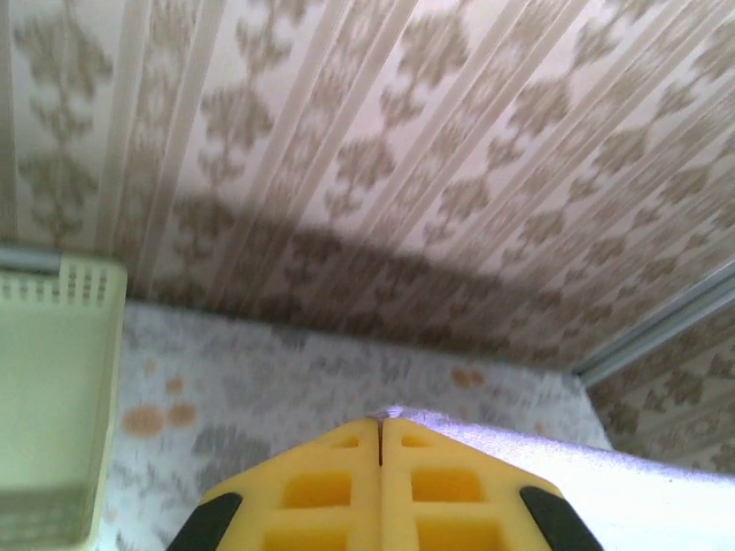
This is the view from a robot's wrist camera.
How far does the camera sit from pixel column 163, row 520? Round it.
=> The depth is 44 centimeters.
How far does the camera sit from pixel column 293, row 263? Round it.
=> The depth is 59 centimeters.
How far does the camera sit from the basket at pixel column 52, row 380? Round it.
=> The depth is 47 centimeters.
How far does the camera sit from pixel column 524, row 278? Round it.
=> The depth is 70 centimeters.
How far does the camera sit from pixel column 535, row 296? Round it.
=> The depth is 75 centimeters.
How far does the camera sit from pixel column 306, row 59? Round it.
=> The depth is 40 centimeters.
